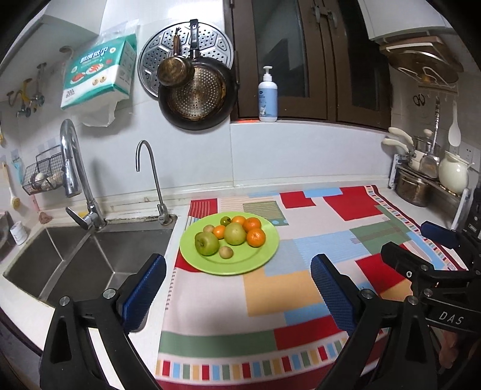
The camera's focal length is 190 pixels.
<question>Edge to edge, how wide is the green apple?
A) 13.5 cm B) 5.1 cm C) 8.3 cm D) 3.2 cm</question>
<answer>B</answer>
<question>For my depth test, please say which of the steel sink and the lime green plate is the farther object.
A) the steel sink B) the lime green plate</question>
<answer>A</answer>
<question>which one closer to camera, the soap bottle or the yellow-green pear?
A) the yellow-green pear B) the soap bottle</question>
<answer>A</answer>
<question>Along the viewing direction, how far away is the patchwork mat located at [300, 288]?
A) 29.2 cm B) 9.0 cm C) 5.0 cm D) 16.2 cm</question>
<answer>A</answer>
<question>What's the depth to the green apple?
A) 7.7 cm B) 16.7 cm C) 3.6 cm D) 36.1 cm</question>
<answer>D</answer>
